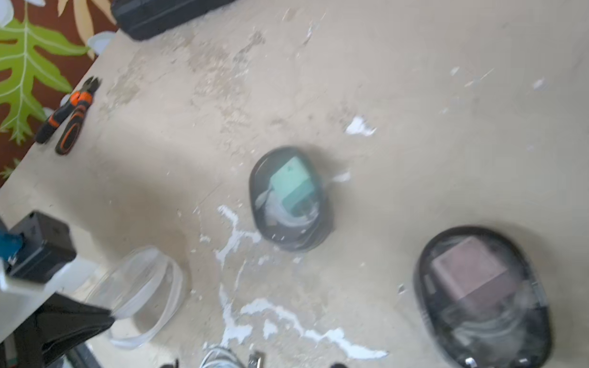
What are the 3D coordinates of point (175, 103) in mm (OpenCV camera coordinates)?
(-190, -118, 490)

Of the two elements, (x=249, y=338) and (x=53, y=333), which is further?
(x=249, y=338)

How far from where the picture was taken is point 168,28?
568 mm

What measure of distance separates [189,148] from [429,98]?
0.302 metres

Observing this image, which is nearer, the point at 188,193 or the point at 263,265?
the point at 263,265

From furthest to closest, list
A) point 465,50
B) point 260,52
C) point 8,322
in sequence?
1. point 260,52
2. point 465,50
3. point 8,322

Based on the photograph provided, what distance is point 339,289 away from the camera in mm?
311

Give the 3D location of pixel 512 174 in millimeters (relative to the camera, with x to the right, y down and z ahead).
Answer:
(189, -7, 315)

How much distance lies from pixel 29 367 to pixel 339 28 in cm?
46.7

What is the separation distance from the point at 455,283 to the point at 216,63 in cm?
42.1

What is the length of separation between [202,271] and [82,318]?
134 millimetres

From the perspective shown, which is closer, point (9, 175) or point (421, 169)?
point (421, 169)

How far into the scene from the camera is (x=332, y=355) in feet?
0.947

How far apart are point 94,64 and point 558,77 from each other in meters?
0.715

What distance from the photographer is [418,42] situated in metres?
0.405

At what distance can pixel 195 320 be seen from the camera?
335 mm

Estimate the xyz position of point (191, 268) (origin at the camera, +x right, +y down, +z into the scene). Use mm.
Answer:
(-124, 94, 363)

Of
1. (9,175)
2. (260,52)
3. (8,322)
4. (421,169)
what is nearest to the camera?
(8,322)

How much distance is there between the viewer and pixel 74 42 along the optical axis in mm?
621

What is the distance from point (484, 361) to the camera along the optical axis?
23.5cm

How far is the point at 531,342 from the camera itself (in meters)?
0.235

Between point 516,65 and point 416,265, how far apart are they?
0.723 ft

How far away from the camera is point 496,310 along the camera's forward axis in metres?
0.248
